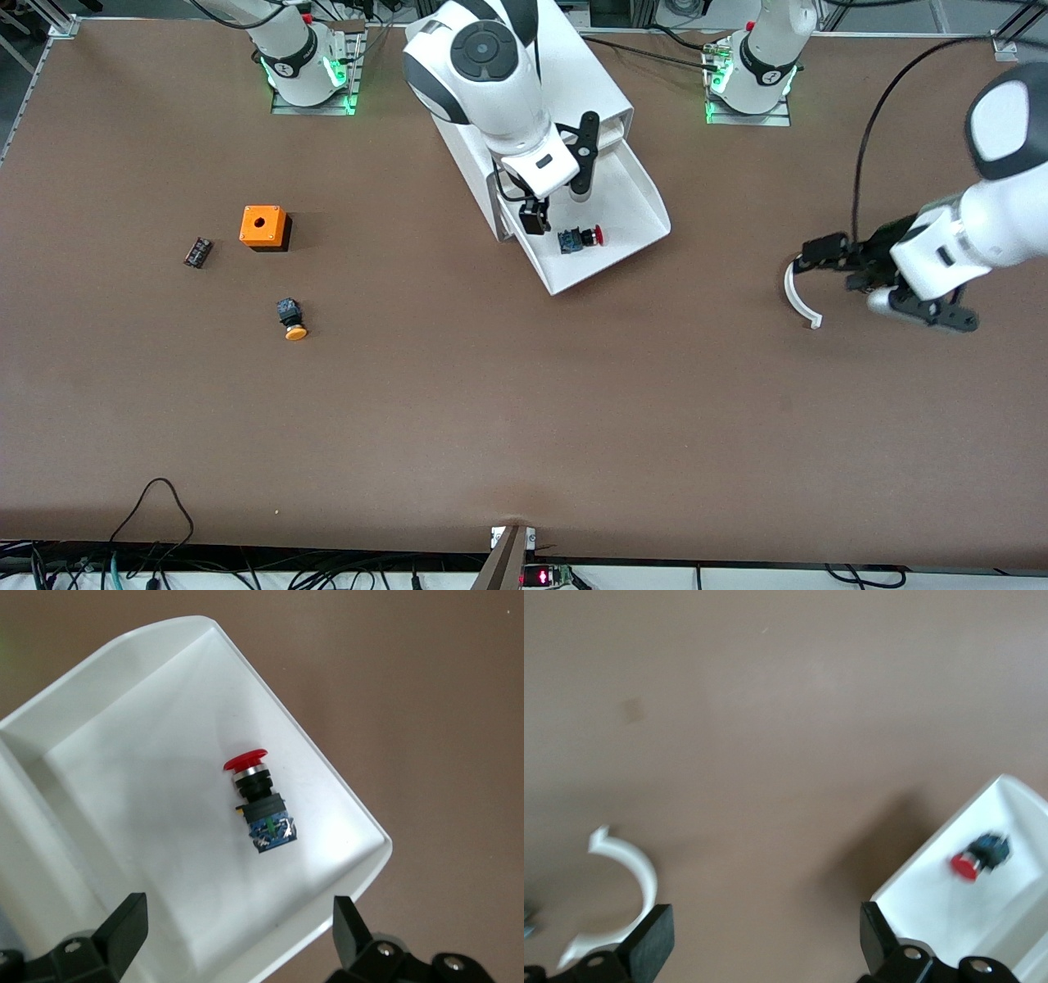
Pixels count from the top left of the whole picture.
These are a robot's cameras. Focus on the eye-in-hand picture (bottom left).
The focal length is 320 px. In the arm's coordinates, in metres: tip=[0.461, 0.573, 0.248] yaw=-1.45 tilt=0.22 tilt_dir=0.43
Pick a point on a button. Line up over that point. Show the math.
Button: pixel (260, 805)
Spot straight below the gripper: (259, 868)
Error right in the image ≈ 0.004 m
Error up in the image ≈ 0.053 m
Image right, in the arm's axes = (cos(yaw), sin(yaw)) = (cos(-1.45), sin(-1.45)) = (0.121, -0.993)
Image up, in the arm's axes = (-sin(yaw), cos(yaw)) = (0.993, 0.121)
Move = error right × image right + error up × image up = 0.004 × (0.121, -0.993) + 0.053 × (0.993, 0.121) = (0.053, 0.002) m
Goal = tip + move = (0.461, 0.573) + (0.053, 0.002) = (0.514, 0.575) m
Length of the move = √(0.053² + 0.002²) = 0.053 m
Lined up already (within 0.02 m)? 0.053 ≥ 0.02, so no
